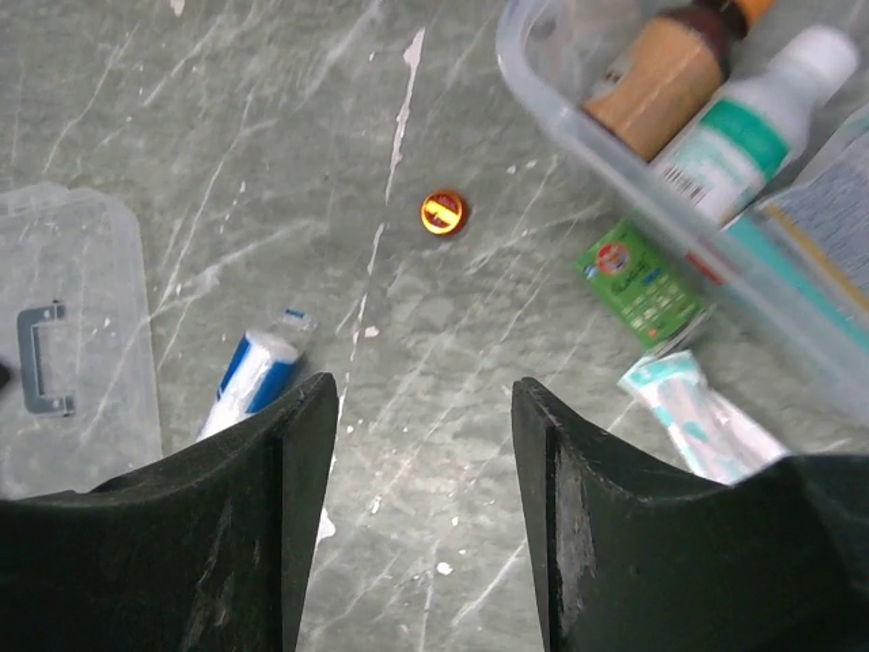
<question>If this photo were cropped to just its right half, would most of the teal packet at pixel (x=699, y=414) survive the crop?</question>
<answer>yes</answer>
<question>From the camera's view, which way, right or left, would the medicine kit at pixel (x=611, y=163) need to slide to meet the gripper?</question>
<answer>left</answer>
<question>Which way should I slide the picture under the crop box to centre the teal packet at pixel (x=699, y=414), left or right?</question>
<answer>left</answer>
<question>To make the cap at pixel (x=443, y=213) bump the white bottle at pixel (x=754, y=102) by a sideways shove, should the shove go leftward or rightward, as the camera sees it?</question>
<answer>rightward</answer>
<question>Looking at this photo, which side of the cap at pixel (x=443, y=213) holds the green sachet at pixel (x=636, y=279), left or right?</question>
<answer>right</answer>
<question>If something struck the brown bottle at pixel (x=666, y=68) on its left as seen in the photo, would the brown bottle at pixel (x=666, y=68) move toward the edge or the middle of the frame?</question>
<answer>the edge</answer>
